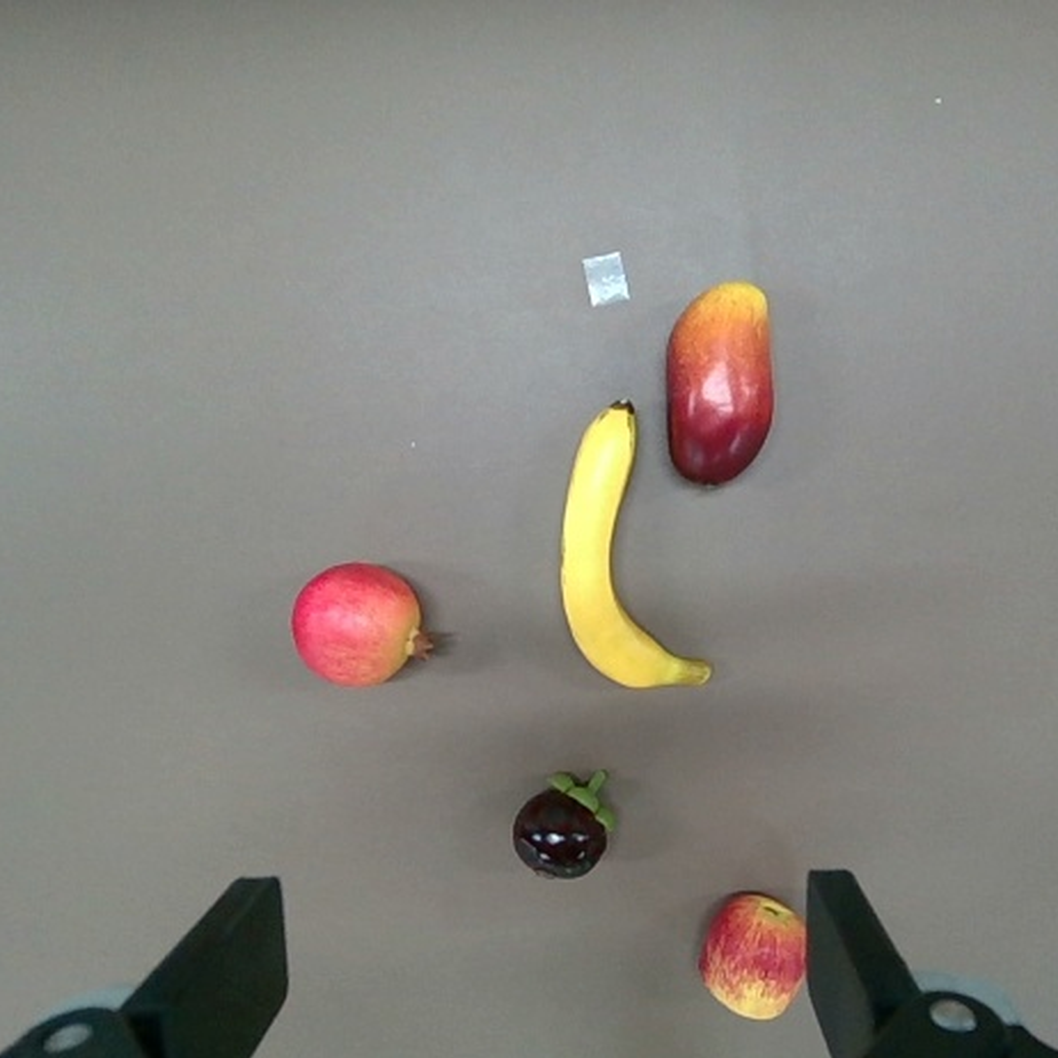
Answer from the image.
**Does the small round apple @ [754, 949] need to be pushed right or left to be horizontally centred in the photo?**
left

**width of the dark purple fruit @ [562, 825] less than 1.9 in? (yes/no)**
No

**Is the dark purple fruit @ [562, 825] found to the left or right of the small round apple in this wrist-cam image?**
left

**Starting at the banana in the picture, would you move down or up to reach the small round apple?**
down

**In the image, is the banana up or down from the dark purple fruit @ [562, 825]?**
up

